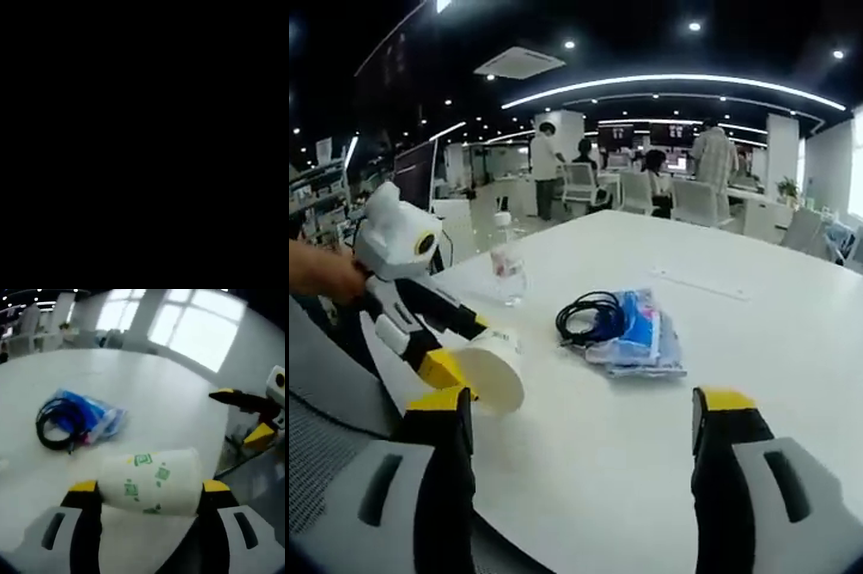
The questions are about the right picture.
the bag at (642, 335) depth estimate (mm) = 335
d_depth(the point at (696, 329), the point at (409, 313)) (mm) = 228
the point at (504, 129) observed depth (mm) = 5273
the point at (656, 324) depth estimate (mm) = 366
